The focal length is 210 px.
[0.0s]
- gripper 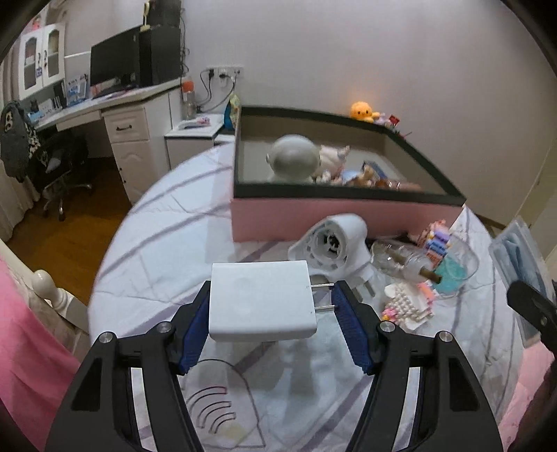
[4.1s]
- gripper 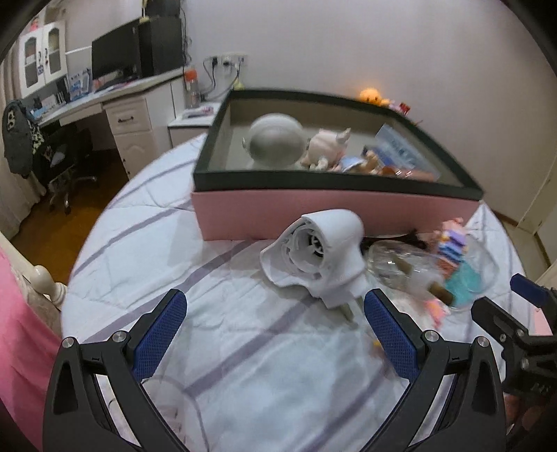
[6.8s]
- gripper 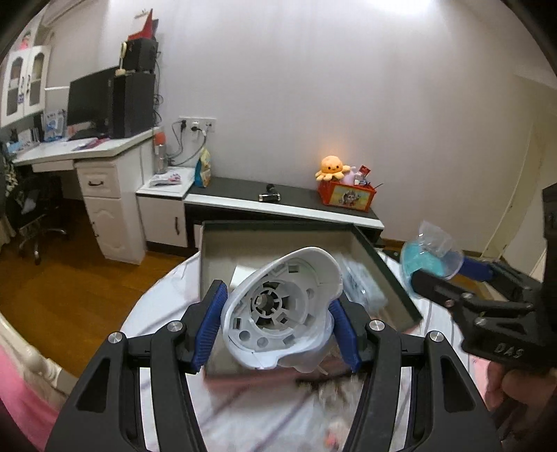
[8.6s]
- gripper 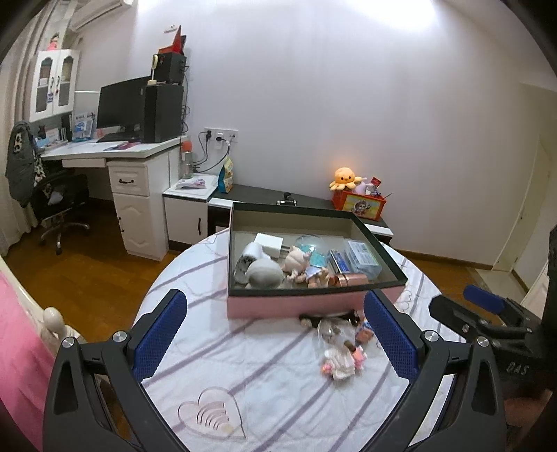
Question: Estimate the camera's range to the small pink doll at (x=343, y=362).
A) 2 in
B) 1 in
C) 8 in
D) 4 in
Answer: C

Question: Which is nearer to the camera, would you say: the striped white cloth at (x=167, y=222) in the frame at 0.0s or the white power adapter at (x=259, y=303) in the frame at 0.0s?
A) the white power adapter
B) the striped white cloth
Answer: A

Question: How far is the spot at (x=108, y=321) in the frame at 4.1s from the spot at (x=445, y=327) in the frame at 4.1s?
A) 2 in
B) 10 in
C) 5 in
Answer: B

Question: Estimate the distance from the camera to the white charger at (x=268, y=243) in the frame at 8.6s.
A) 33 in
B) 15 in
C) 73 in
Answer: B

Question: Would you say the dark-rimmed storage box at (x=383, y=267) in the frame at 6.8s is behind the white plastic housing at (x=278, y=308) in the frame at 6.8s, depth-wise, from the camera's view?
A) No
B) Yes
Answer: B

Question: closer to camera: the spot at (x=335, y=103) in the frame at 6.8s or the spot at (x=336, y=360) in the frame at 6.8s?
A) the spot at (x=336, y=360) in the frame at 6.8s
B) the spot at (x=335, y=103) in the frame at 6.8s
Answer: A

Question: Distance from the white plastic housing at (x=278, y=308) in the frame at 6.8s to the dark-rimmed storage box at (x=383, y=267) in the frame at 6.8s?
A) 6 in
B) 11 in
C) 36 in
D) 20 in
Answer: B

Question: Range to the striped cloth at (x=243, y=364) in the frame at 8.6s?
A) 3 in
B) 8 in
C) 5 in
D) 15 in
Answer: B

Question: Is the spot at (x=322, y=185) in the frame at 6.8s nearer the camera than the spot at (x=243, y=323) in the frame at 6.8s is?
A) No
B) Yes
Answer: A

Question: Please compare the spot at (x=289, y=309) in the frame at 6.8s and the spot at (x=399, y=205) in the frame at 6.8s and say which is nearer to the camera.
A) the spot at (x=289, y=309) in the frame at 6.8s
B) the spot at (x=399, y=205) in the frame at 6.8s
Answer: A

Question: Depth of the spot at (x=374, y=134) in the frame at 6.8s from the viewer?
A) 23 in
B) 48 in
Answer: B

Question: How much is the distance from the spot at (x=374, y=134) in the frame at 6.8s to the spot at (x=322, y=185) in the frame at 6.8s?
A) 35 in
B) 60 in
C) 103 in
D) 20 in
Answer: D

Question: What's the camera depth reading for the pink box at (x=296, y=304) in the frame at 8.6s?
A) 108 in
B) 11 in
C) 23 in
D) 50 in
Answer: B

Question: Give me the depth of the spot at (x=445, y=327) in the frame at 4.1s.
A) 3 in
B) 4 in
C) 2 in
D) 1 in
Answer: B

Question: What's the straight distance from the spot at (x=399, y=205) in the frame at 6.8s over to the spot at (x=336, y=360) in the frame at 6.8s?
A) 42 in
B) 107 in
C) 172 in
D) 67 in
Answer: D

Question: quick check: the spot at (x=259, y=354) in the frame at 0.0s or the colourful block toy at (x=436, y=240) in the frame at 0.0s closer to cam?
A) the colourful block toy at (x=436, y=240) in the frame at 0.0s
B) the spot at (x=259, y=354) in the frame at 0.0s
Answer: B

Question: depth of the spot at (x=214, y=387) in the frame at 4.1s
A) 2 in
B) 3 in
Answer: B

